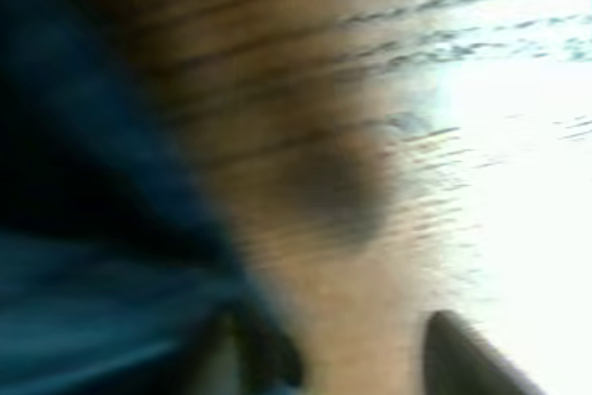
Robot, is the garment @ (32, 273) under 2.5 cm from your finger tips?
No.
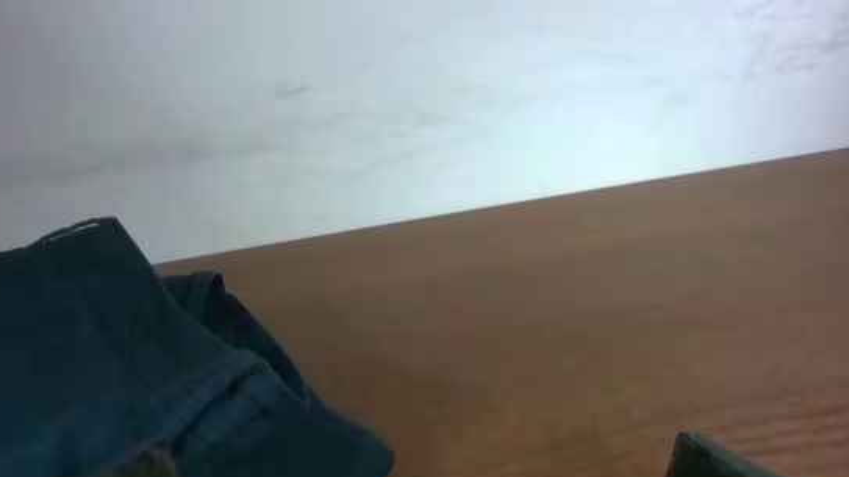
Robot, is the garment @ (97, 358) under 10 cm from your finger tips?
No.
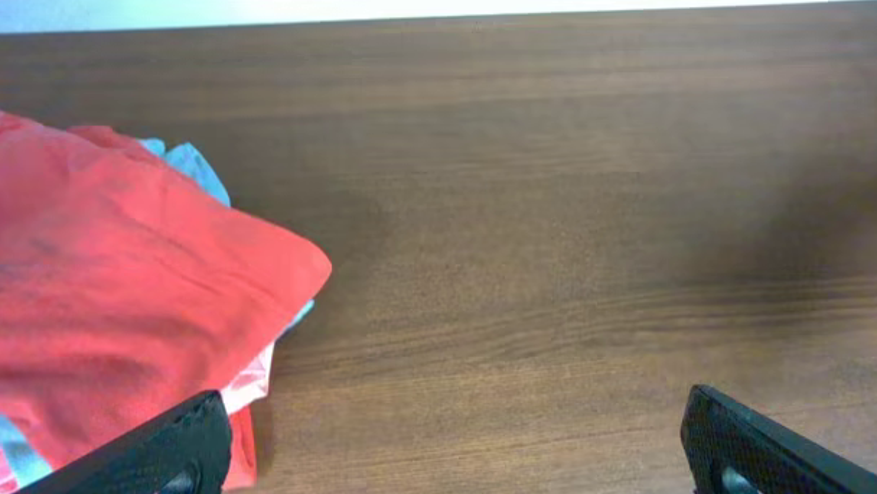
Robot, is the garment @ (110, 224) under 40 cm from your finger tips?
Yes.
